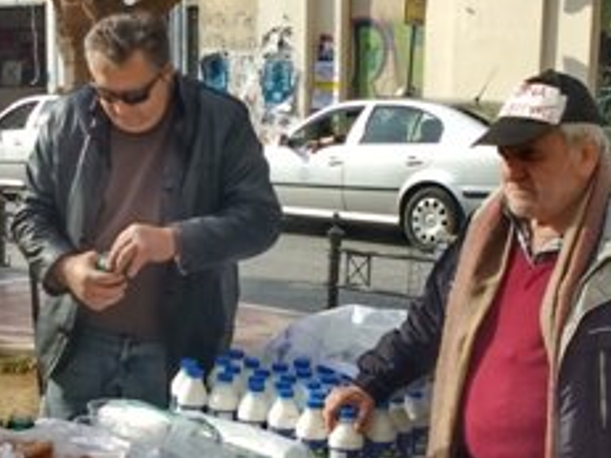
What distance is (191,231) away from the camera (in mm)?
3479

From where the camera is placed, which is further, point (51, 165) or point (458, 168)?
point (458, 168)

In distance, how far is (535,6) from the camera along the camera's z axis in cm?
1775

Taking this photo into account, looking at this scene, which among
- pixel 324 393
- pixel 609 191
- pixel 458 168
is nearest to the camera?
pixel 609 191

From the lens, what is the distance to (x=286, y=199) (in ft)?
48.1

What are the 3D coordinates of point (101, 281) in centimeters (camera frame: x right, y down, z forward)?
(-55, 14, 338)

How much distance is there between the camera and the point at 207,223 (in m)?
3.53

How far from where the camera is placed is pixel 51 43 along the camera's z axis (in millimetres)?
24328

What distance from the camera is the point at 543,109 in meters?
2.74

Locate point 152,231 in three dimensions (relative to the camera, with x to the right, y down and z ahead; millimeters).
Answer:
(-408, 7, 3342)

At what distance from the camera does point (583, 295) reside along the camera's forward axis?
271 cm

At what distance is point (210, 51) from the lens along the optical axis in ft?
69.1

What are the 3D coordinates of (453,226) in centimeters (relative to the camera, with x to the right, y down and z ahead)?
(151, -2, 1328)

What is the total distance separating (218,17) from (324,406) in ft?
59.3

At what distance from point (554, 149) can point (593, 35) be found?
598 inches

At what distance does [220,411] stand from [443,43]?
51.2 ft

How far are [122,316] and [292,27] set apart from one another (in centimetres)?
1653

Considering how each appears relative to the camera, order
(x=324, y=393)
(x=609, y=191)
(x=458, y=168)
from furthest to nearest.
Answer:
(x=458, y=168) > (x=324, y=393) > (x=609, y=191)

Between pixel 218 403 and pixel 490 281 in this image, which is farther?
pixel 218 403

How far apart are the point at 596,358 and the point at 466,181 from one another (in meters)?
10.6

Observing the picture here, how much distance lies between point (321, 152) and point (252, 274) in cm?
295

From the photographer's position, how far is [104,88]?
353 centimetres

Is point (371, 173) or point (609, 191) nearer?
point (609, 191)
